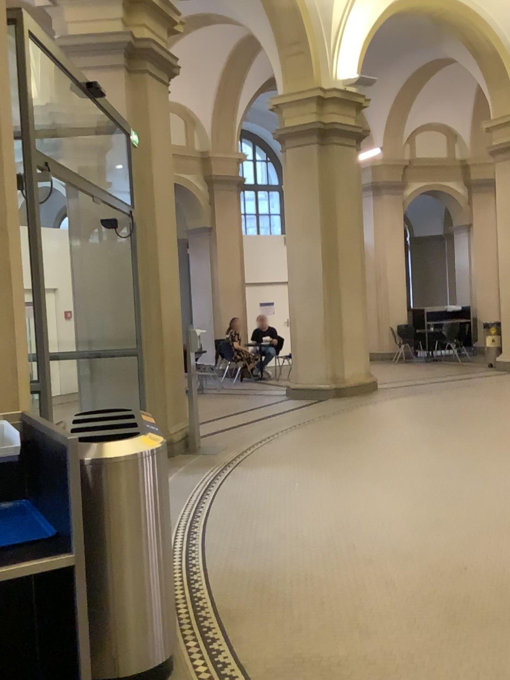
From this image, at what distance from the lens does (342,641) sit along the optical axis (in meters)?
3.31

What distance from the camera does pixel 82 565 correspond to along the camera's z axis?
2.25m

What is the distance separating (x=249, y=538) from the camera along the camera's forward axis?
472 centimetres

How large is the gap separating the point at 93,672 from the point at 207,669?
0.48 meters

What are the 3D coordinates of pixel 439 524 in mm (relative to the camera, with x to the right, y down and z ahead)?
(1202, 1199, 4791)

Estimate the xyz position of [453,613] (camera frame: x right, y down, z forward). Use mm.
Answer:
(948, 1310, 3524)

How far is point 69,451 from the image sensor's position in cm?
225

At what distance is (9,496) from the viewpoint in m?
2.77

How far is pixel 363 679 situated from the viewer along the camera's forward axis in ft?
9.79

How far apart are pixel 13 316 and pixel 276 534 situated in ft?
7.95

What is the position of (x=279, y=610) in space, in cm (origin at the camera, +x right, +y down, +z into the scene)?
(12, 134, 367)

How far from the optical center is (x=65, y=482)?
2.24 metres

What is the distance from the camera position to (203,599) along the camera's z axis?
3803 millimetres

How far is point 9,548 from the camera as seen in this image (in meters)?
2.19
